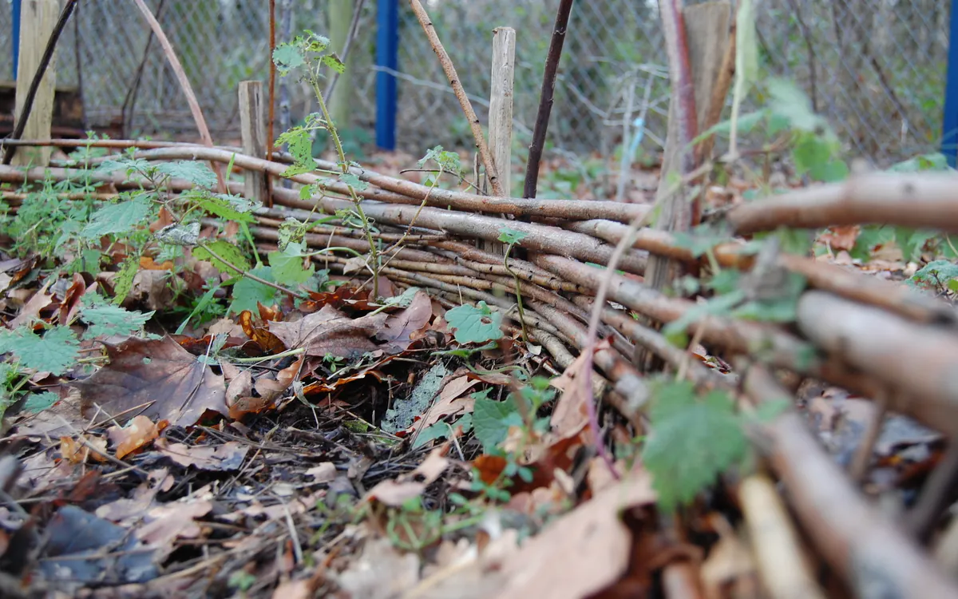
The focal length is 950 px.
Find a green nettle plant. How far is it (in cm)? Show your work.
Pixel: (302, 135)
Endpoints: (294, 37), (374, 296)
Apparent span = √((374 - 294)² + (296 - 37)²) = 271 px
Real span ≈ 35.9 cm
Distance = focal length × real span / apparent span = 950 × 35.9 / 271 = 125.8 cm
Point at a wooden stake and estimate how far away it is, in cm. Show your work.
Pixel: (500, 115)
Endpoints: (496, 253), (504, 27)
Apparent span = √((504 - 496)² + (253 - 27)²) = 226 px
Real span ≈ 31.0 cm
Distance = focal length × real span / apparent span = 950 × 31.0 / 226 = 130.3 cm
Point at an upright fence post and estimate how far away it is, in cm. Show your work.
Pixel: (253, 137)
Endpoints: (250, 81), (257, 201)
Apparent span = √((257 - 250)² + (201 - 81)²) = 120 px
Real span ≈ 19.3 cm
Distance = focal length × real span / apparent span = 950 × 19.3 / 120 = 152.8 cm
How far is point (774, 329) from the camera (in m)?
0.79
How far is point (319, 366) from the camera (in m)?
1.25
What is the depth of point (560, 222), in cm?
120.2
